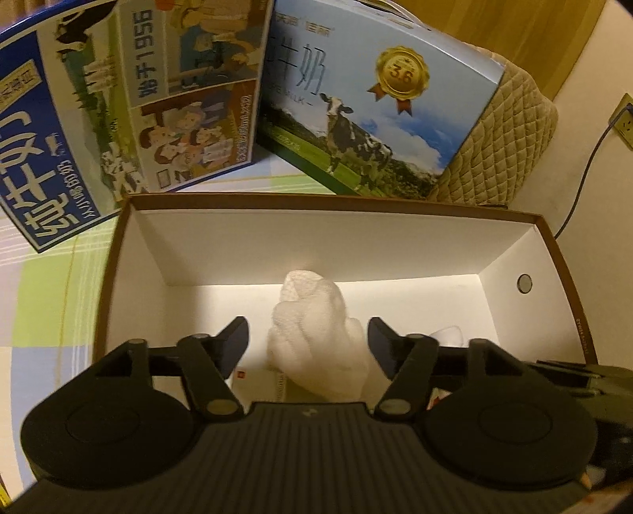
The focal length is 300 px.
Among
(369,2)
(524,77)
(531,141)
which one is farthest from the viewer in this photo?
(531,141)

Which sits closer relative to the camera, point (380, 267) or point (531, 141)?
point (380, 267)

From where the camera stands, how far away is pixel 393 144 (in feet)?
0.820

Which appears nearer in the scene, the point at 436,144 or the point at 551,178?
the point at 436,144

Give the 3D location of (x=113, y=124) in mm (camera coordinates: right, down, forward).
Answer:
(-159, -105, 184)

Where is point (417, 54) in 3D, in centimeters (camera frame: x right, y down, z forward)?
(8.3, -15.5, 18.1)

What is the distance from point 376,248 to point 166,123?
0.208 meters

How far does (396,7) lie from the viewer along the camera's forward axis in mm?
204

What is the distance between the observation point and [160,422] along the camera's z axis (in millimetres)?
51

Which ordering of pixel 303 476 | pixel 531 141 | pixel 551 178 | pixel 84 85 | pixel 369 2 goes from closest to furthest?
pixel 303 476
pixel 84 85
pixel 369 2
pixel 531 141
pixel 551 178

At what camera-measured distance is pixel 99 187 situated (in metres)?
0.220

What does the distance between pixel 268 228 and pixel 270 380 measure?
0.105 m

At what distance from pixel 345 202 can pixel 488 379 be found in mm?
133

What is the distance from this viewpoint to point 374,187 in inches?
11.58

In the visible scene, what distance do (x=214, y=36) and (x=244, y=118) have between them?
0.326 ft

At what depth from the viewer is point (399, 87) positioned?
0.210m

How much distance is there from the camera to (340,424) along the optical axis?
0.183 ft

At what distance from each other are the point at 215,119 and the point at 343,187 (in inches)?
6.04

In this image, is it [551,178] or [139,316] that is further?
[551,178]

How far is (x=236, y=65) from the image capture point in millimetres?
213

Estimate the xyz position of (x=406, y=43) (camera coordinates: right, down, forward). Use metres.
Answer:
(0.075, -0.165, 0.180)

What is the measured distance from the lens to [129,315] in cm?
14.3

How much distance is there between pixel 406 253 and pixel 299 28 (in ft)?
0.753
